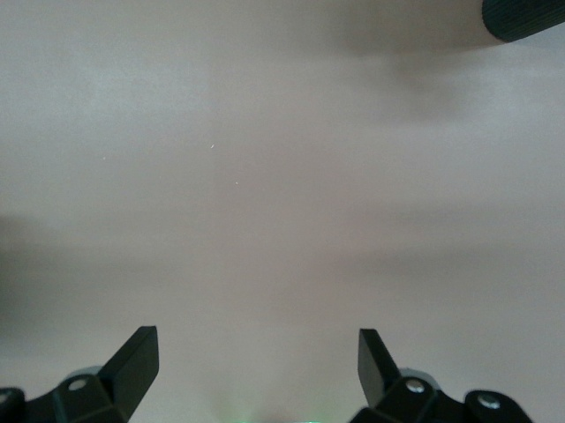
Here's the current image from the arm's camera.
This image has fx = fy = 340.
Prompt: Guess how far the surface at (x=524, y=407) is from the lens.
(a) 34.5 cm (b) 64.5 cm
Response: (b) 64.5 cm

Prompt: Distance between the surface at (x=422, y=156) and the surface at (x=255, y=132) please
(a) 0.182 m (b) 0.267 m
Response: (b) 0.267 m

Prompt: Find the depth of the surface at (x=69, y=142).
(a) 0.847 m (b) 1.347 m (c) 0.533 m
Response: (c) 0.533 m

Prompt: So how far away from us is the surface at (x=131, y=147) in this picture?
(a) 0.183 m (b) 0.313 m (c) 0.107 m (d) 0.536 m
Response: (d) 0.536 m

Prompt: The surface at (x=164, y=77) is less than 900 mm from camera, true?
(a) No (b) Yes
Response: (b) Yes

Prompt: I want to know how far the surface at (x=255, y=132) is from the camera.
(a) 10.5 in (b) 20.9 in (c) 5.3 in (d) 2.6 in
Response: (b) 20.9 in

